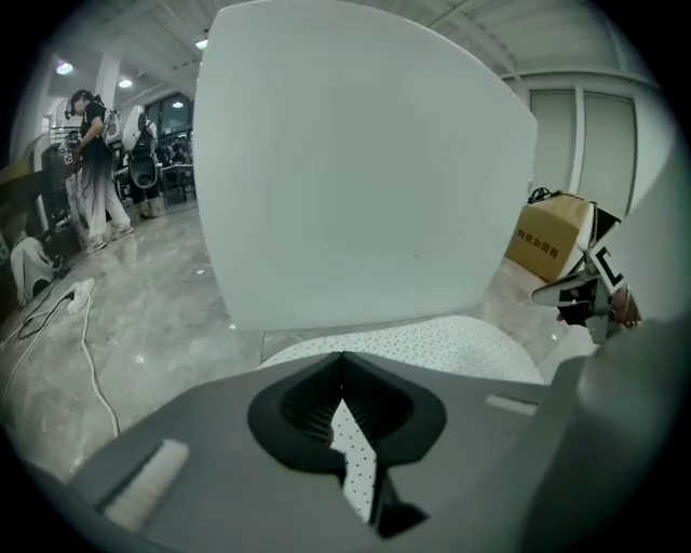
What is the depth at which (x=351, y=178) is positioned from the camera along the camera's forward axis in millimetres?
204

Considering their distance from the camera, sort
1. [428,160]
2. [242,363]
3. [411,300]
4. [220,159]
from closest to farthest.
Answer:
[220,159], [428,160], [242,363], [411,300]

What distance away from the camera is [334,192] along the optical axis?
211mm

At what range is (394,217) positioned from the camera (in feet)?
0.800

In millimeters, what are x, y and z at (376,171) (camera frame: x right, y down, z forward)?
(50, -143, 203)

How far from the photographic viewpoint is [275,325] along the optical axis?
1.067 ft

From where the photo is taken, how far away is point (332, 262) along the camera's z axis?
0.269m

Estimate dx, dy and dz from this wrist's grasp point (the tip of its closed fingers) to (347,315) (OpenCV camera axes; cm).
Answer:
(0.7, 3.8, 23.2)

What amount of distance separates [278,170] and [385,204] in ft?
0.524

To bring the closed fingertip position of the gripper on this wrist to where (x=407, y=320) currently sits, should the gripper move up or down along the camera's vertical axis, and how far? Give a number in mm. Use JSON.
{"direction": "down", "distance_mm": 66}

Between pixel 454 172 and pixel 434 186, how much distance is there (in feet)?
0.157

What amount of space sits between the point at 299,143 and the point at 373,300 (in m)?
0.298

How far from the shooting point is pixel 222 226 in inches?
8.07

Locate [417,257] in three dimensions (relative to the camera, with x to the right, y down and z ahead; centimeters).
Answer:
(14.7, -3.0, 29.3)

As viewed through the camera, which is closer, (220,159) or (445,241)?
(220,159)

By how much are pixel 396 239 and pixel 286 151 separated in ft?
0.691

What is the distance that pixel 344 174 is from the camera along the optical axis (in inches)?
7.88

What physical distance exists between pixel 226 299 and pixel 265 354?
13.2 cm

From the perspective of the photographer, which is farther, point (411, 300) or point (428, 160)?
point (411, 300)

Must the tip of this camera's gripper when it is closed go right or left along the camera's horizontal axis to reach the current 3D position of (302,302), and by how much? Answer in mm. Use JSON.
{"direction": "left", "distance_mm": 79}

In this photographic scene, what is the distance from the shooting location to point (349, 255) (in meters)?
0.267

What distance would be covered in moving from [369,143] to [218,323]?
1.519 feet

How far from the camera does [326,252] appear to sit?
0.844 feet

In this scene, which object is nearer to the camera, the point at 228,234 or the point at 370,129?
the point at 370,129

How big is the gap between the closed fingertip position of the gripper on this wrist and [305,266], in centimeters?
17.9

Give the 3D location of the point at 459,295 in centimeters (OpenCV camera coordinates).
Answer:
(32.1, 6.0, 38.0)

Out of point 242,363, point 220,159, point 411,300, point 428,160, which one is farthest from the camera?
point 411,300
